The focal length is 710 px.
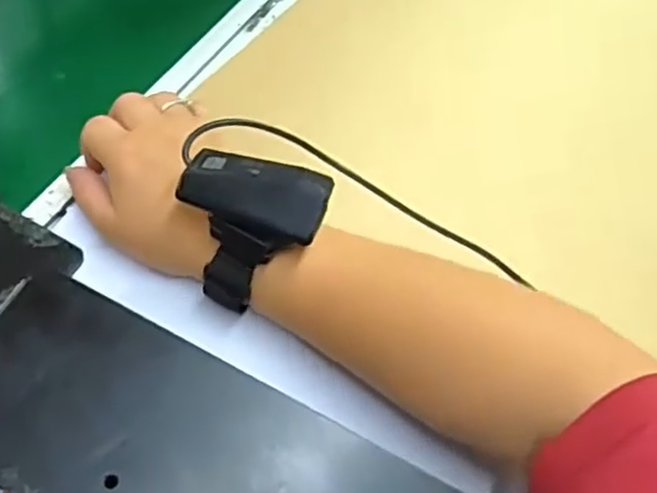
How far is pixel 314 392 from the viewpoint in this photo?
36.9 centimetres

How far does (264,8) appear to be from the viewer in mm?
527

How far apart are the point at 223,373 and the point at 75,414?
0.063 meters

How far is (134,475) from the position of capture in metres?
0.279

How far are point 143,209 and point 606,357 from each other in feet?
0.744

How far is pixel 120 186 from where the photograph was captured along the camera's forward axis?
14.44 inches

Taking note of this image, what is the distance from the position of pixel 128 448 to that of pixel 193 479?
29 mm

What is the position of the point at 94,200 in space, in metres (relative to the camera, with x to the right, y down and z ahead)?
(-0.131, -0.026, 0.378)

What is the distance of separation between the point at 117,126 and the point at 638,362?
27.8 cm

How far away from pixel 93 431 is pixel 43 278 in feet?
0.251

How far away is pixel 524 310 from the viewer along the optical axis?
1.126 ft

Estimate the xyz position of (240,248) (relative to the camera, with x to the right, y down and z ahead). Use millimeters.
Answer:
(-45, 0, 344)

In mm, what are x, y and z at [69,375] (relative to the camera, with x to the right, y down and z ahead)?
(-111, 54, 293)

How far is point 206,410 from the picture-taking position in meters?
0.298

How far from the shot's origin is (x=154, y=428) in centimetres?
29.0

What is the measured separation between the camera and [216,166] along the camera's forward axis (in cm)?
33.6

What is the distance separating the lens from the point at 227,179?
329 millimetres
